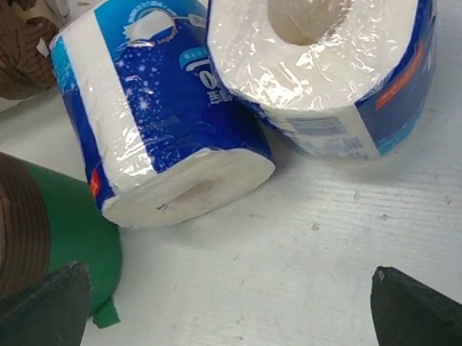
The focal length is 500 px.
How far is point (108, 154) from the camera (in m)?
0.264
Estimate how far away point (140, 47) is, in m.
0.264
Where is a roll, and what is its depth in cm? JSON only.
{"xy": [173, 139], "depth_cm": 25.2}
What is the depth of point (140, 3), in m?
0.271
